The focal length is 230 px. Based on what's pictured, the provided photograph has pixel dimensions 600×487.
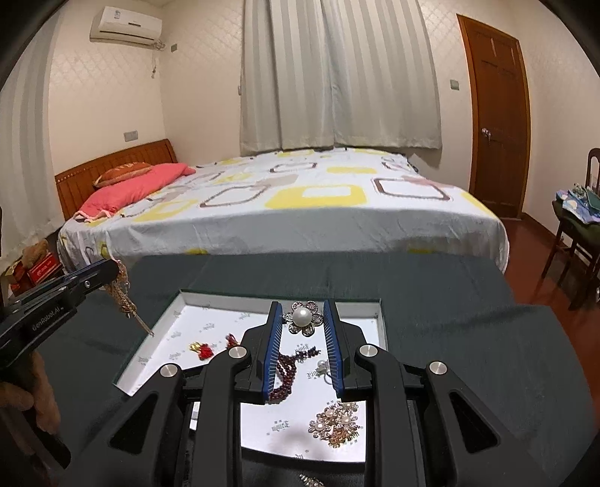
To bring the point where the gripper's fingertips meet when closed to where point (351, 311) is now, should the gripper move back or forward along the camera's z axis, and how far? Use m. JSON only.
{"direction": "forward", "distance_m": 0.179}

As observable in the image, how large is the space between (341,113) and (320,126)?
0.206 m

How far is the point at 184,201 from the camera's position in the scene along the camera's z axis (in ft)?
2.614

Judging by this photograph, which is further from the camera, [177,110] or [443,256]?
[177,110]

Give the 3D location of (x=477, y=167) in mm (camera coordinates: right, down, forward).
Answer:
(1578, -757, 1540)

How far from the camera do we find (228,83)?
1.566 m

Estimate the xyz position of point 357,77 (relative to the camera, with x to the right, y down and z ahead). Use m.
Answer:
(0.415, -1.319, 1.341)

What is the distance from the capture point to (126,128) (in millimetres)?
1349

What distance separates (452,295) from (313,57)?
187.3 cm

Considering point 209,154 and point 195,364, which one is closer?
point 195,364

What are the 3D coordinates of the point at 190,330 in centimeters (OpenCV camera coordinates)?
(-17.7, 12.6, 31.5)

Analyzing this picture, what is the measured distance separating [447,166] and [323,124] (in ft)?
3.728

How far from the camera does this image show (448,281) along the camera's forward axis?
365 millimetres

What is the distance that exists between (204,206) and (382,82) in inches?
63.03

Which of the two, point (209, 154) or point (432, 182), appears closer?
point (432, 182)

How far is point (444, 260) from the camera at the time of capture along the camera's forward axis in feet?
1.430

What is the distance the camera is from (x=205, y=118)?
5.760ft

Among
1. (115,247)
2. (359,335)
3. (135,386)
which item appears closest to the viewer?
(359,335)

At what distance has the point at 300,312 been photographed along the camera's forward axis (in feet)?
0.412

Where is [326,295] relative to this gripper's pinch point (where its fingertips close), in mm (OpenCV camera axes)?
(38, 39, 260)

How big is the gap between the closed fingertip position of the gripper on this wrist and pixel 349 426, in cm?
14.8

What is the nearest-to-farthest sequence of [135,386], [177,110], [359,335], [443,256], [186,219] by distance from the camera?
[359,335]
[135,386]
[443,256]
[186,219]
[177,110]

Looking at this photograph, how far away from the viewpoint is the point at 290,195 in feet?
2.089

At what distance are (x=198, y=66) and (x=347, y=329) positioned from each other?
2.471 meters

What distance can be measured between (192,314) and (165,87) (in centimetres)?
249.0

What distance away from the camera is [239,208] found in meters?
0.598

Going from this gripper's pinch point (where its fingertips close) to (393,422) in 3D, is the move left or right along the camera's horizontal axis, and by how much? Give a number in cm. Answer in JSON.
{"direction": "right", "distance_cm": 2.2}
